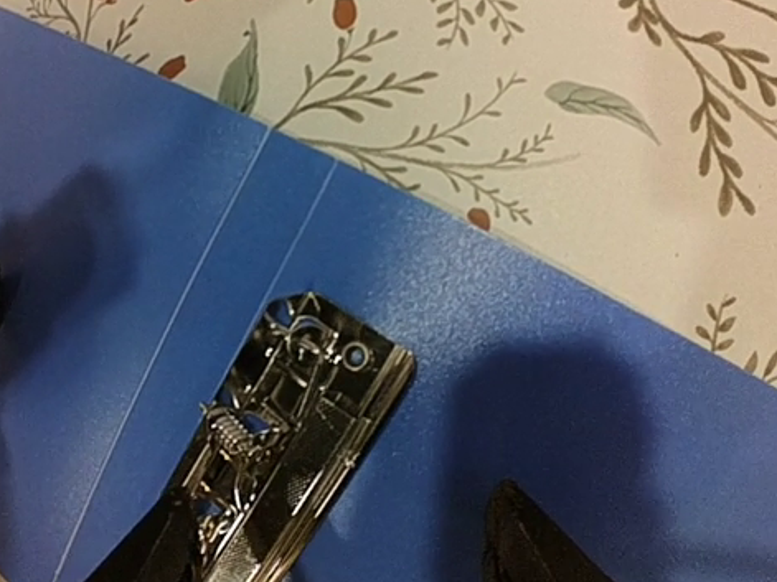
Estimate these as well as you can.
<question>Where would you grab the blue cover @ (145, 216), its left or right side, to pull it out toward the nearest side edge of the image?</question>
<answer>left</answer>
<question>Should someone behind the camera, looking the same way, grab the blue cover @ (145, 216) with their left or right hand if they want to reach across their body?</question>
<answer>right</answer>
